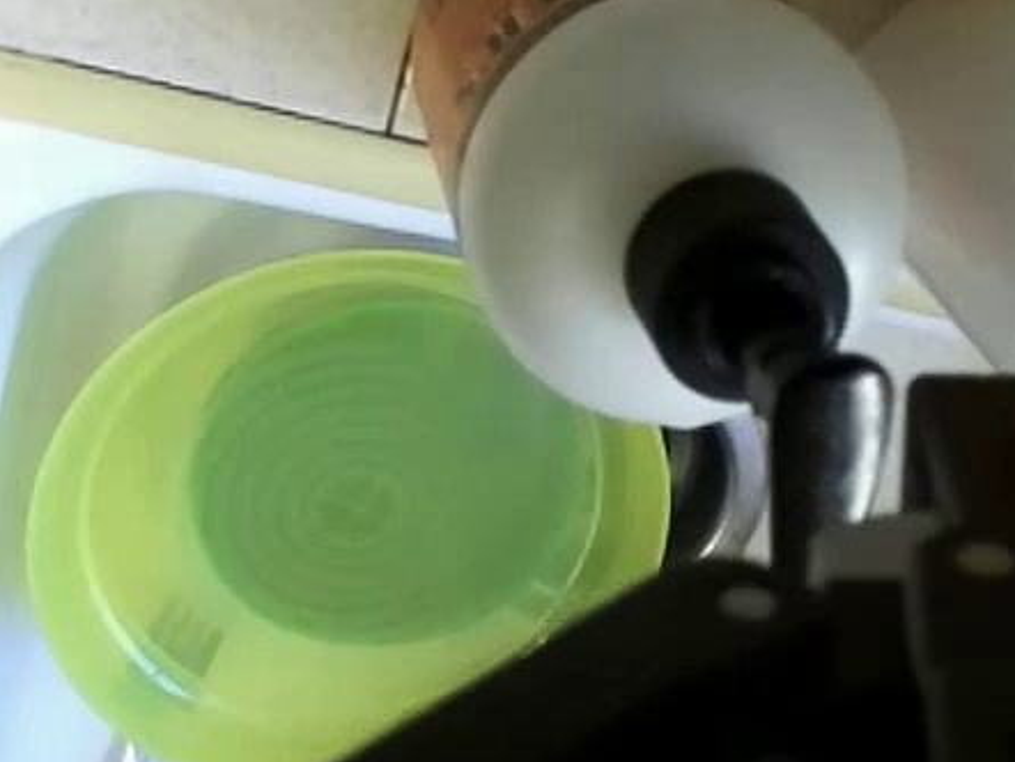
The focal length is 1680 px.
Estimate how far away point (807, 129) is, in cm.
23.6
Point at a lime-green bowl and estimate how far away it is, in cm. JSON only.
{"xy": [338, 508], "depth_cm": 51.5}
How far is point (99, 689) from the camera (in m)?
0.49
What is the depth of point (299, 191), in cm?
36.0
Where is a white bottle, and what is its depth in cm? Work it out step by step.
Pixel: (623, 72)
Endpoints: (486, 299), (784, 0)
Span in pixels = sqrt((784 - 486)**2 + (299 - 0)**2) = 422 px
Real span ~ 6.1 cm
Distance from the camera = focal length * real span / span in pixels = 1680 * 6.1 / 422 = 24.3 cm
